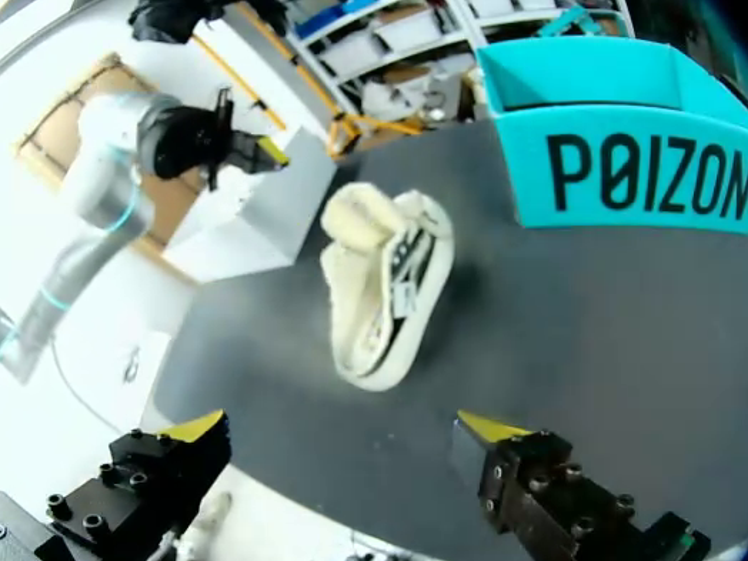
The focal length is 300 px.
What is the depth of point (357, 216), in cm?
29.8
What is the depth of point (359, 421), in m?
0.321
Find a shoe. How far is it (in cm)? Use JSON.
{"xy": [388, 259], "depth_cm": 27.9}
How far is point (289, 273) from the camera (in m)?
0.540
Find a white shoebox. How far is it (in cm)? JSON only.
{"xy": [246, 227], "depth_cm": 47.3}
